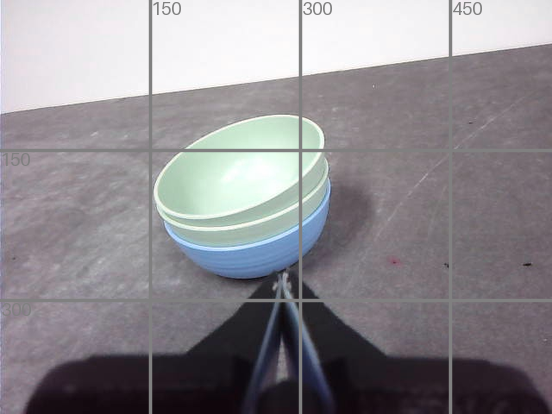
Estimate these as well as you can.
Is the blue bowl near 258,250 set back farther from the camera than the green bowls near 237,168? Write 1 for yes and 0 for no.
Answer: 0
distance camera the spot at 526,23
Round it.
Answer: approx. 64 cm
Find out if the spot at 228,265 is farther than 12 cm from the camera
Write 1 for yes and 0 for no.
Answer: 1
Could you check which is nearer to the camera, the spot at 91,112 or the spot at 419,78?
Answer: the spot at 419,78
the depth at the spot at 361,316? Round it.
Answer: approx. 27 cm
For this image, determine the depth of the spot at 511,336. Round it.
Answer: approx. 23 cm
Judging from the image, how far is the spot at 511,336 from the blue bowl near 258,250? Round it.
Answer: approx. 16 cm
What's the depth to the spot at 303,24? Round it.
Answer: approx. 71 cm
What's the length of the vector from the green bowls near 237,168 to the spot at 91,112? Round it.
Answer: approx. 58 cm
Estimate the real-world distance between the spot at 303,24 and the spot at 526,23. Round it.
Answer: approx. 37 cm
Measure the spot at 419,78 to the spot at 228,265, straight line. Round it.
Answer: approx. 50 cm
